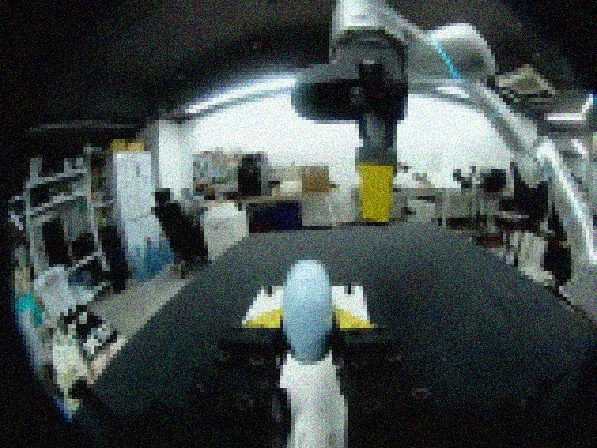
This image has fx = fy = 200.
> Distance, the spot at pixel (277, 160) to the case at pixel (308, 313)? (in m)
3.15 m
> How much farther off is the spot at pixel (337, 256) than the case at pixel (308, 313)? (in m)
0.36 m
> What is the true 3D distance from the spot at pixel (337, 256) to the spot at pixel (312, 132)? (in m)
2.86 m
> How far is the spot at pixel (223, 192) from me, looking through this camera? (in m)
3.12 m
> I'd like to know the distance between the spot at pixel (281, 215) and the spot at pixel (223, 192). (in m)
1.21 m
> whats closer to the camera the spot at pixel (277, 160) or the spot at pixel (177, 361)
the spot at pixel (177, 361)
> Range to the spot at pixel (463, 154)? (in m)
2.47 m
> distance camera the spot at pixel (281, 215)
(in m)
2.83 m
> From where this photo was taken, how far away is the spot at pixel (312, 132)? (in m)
2.77 m
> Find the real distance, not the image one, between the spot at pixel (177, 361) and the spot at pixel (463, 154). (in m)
3.95 m
